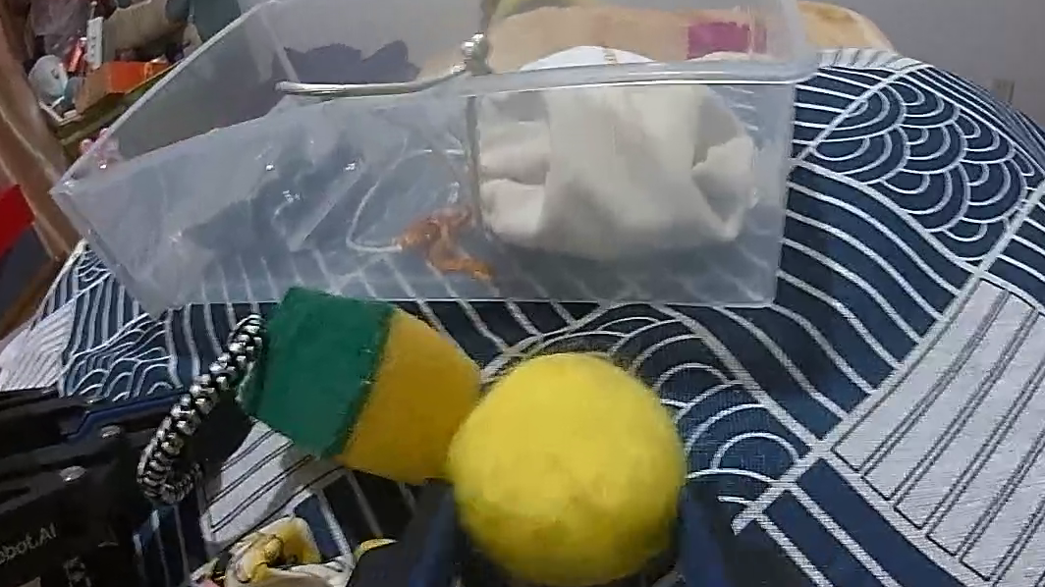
the yellow ball aperture needed - 4.6 cm
est. distance the patterned bedspread located at (938, 420) to the yellow ball located at (568, 464) - 9.1 cm
